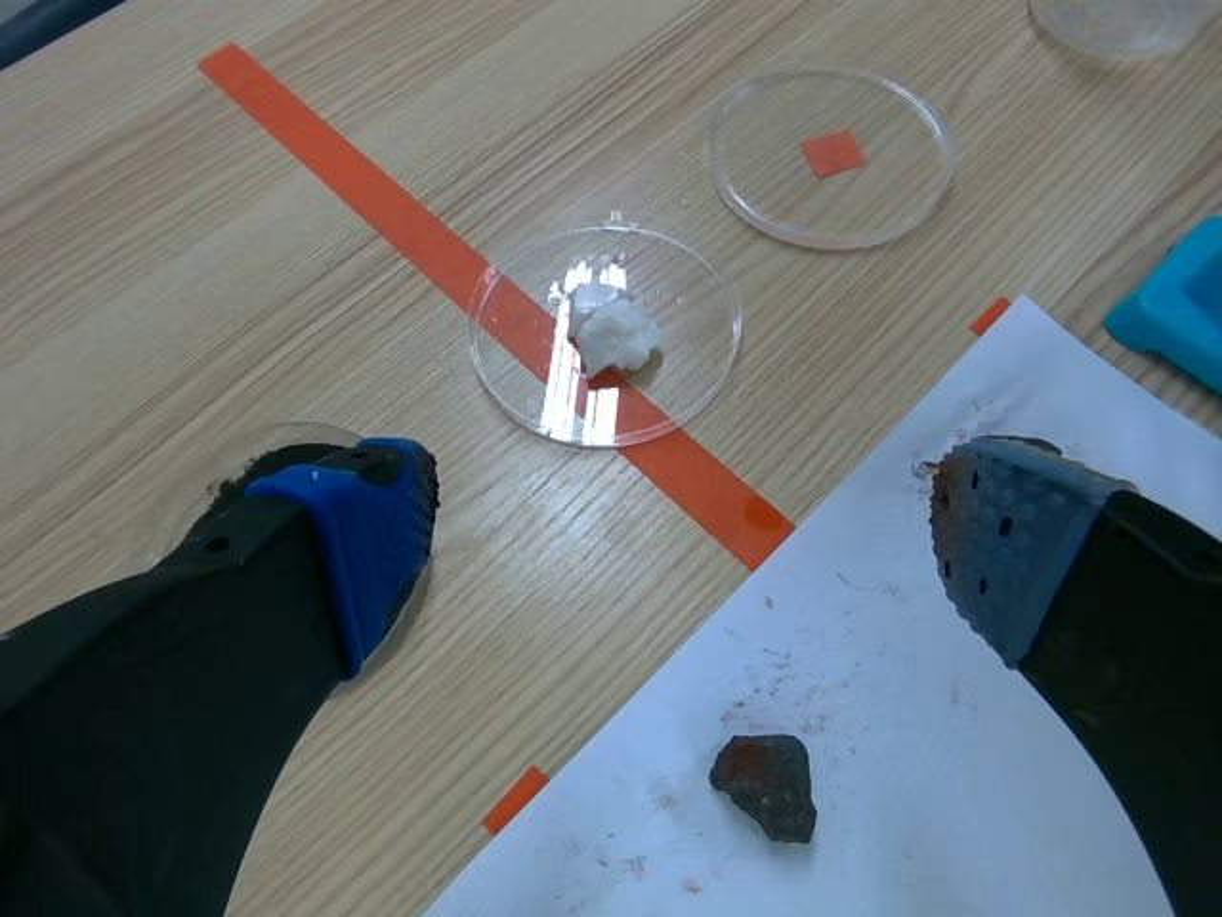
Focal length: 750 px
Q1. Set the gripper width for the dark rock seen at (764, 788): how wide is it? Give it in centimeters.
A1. Something like 2.3 centimeters.

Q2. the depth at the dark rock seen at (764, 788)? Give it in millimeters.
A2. 183 millimeters or so.

